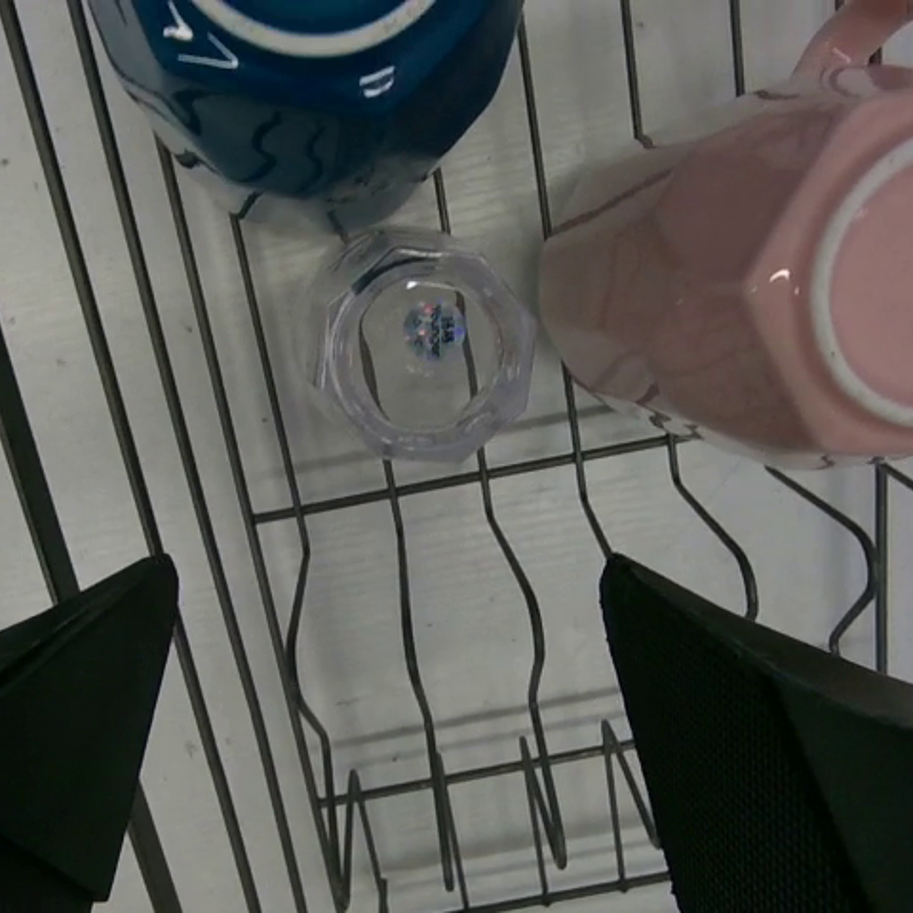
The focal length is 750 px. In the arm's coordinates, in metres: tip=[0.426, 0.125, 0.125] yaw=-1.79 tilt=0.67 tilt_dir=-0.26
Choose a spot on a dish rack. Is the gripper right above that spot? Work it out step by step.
Dish rack: at (356, 837)
Going straight down, the gripper lands at: (375, 454)
Offset right in the image ≈ -0.007 m
Offset up in the image ≈ -0.156 m
Image right, in the arm's axes = (cos(yaw), sin(yaw)) = (cos(-1.79), sin(-1.79)) = (-0.217, -0.976)
Image up, in the arm's axes = (-sin(yaw), cos(yaw)) = (0.976, -0.217)
Move = offset right × image right + offset up × image up = -0.007 × (-0.217, -0.976) + (-0.156) × (0.976, -0.217) = (-0.151, 0.041) m
Goal = tip + move = (0.426, 0.125) + (-0.151, 0.041) = (0.275, 0.166) m
Length of the move = √((-0.151)² + 0.041²) = 0.156 m
Lined up (within 0.02 m)? 0.156 ≥ 0.02, so no
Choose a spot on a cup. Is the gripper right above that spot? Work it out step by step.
Cup: at (761, 290)
Going straight down, the gripper lands at: (375, 454)
Offset right in the image ≈ 0.061 m
Offset up in the image ≈ 0.052 m
Image right, in the arm's axes = (cos(yaw), sin(yaw)) = (cos(-1.79), sin(-1.79)) = (-0.217, -0.976)
Image up, in the arm's axes = (-sin(yaw), cos(yaw)) = (0.976, -0.217)
Move = offset right × image right + offset up × image up = 0.061 × (-0.217, -0.976) + 0.052 × (0.976, -0.217) = (0.038, -0.071) m
Goal = tip + move = (0.426, 0.125) + (0.038, -0.071) = (0.464, 0.054) m
Length of the move = √(0.038² + (-0.071)²) = 0.081 m
Lined up (within 0.02 m)? 0.081 ≥ 0.02, so no
